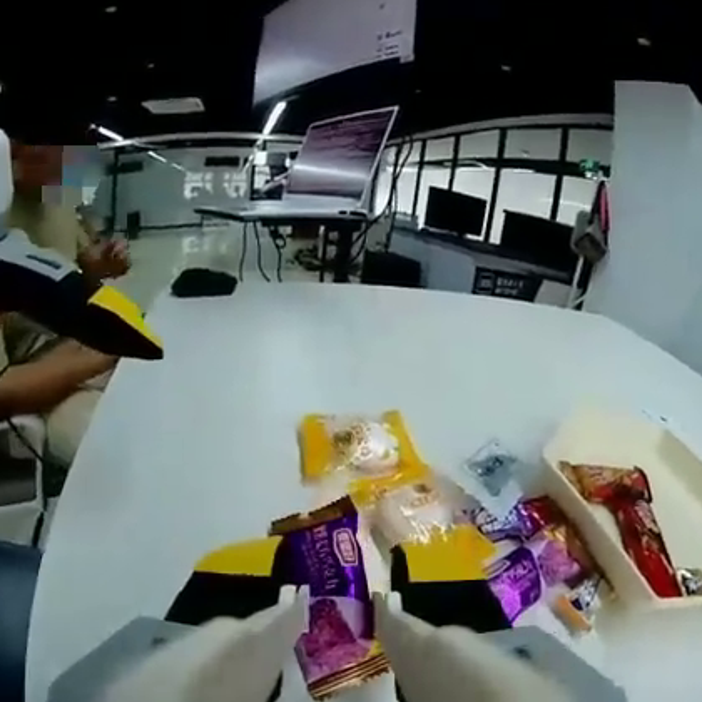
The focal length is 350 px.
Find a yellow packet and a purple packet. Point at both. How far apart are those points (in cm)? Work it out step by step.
Yellow packet: at (365, 445), depth ≈ 20.3 cm
Purple packet: at (338, 654), depth ≈ 9.3 cm
Gap across the image ≈ 5.7 cm
Depth gap = 20.3 - 9.3 = 11.0 cm
Distance = sqrt(gap across the image^2 + depth gap^2) = sqrt(5.7^2 + 11.0^2) = 12.4 cm
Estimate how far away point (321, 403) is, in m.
0.27
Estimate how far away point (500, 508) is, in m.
0.17
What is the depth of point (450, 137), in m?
3.93
